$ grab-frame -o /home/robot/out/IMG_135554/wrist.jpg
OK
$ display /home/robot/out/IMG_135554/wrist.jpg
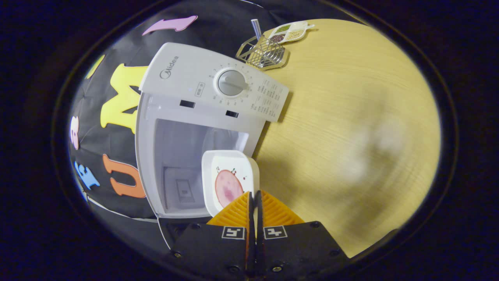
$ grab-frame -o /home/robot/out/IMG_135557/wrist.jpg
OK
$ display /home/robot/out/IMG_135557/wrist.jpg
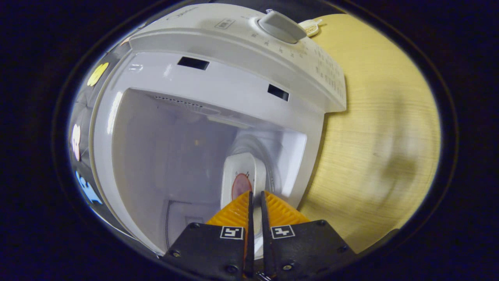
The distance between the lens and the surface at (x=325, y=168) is 14 cm.
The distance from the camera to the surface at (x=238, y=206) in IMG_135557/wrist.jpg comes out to 10 cm.
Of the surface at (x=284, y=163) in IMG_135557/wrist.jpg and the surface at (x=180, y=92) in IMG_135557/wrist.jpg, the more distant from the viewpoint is the surface at (x=284, y=163) in IMG_135557/wrist.jpg.
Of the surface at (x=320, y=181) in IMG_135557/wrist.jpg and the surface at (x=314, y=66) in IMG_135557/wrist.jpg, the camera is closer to the surface at (x=314, y=66) in IMG_135557/wrist.jpg.
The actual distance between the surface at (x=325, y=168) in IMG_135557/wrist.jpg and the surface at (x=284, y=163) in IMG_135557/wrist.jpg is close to 6 cm.
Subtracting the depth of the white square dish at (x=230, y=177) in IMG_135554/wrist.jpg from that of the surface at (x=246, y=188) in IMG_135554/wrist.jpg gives -3 cm.
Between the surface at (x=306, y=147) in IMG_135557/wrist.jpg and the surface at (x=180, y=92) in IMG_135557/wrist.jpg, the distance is 14 cm.
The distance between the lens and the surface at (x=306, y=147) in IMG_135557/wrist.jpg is 13 cm.
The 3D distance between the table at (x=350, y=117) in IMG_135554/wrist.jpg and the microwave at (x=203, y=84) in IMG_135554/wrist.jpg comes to 21 cm.
